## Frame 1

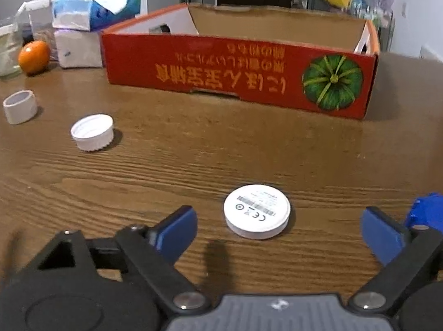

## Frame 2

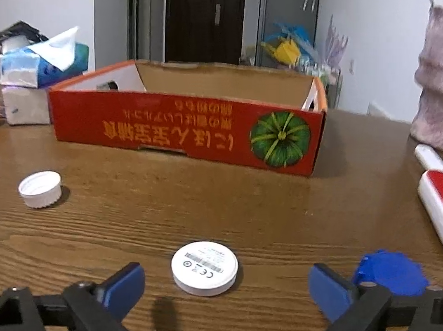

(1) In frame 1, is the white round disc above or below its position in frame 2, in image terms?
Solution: above
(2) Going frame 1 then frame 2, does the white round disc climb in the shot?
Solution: no
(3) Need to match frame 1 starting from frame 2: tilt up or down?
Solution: down
